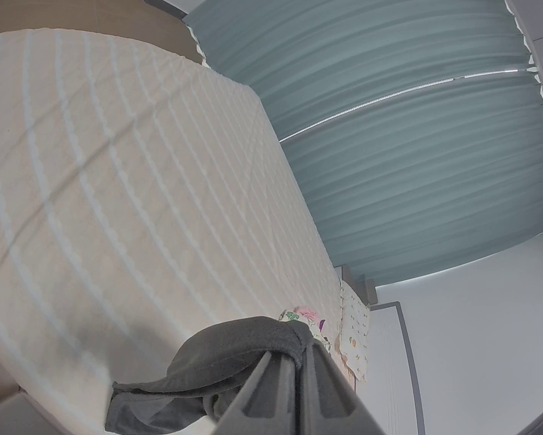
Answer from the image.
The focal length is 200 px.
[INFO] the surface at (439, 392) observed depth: 649 mm
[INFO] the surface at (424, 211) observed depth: 1422 mm
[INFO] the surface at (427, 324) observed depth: 1130 mm
